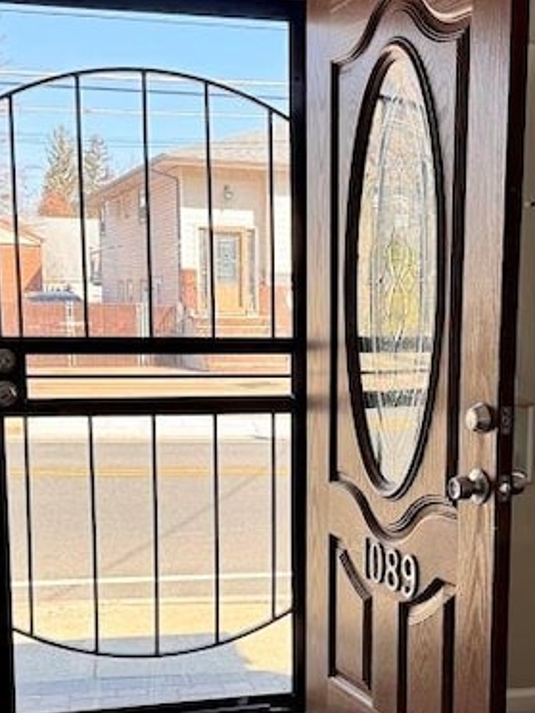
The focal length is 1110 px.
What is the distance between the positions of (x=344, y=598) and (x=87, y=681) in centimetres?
86

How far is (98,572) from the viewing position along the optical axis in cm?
325

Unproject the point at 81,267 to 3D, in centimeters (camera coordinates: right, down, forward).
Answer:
(-50, -24, 315)

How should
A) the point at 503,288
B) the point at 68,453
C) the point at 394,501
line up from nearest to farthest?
the point at 503,288 < the point at 394,501 < the point at 68,453

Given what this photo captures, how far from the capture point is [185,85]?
318 cm

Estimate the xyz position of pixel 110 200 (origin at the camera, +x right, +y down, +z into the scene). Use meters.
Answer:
(-0.42, -0.42, 3.16)

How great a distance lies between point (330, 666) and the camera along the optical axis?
119 inches

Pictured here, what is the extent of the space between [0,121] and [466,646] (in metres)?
1.83

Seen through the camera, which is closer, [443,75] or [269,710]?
[443,75]

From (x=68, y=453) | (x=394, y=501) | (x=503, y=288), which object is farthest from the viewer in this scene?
(x=68, y=453)

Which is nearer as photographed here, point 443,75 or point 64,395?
point 443,75

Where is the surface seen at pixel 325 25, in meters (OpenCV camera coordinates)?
(0.16, -0.85, 3.00)

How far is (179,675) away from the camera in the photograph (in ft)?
11.0

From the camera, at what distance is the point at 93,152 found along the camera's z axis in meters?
3.15

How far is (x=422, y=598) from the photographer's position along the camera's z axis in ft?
8.45

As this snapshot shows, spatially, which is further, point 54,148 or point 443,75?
point 54,148

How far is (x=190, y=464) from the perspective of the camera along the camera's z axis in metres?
3.26

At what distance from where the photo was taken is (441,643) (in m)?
2.49

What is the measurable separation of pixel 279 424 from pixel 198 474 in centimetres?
28

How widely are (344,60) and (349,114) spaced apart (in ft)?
0.44

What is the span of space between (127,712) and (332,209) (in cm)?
156

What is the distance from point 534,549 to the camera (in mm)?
3252

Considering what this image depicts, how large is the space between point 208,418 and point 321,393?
0.37 m
